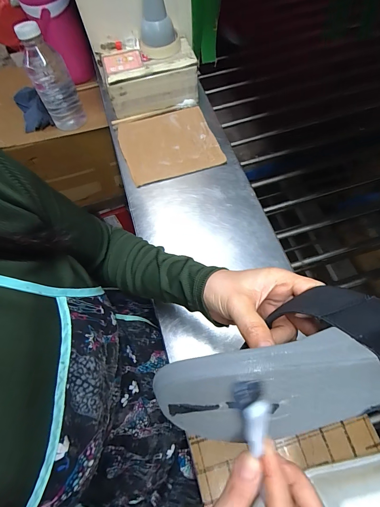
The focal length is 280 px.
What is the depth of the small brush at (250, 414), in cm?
18.4
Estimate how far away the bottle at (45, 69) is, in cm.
68.2
